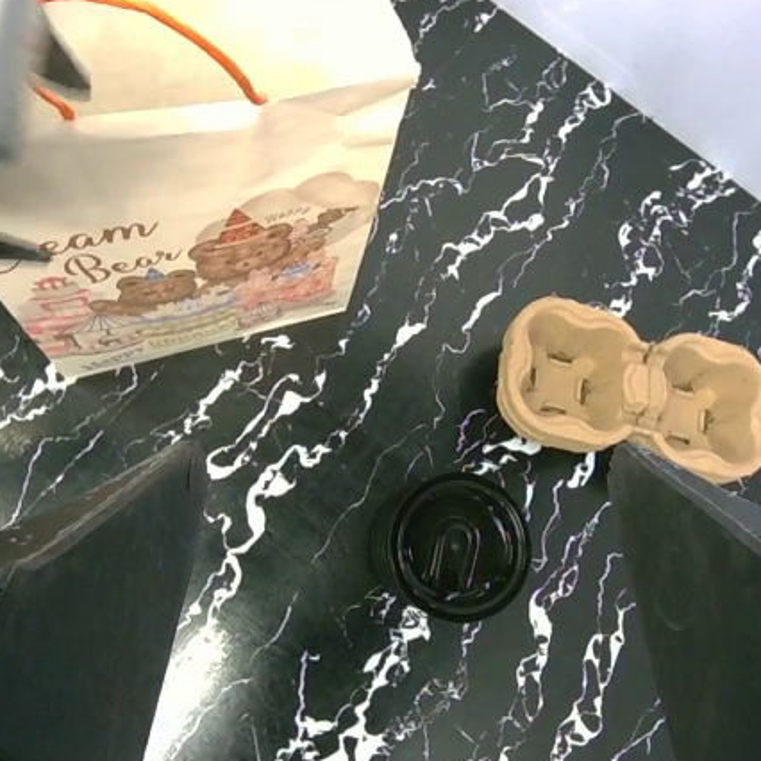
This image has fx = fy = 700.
Side to side, the width of the black lid is about 8.7 cm.
Measured from the camera, the closer of the bag near column 199, row 215 and the black lid is the bag.
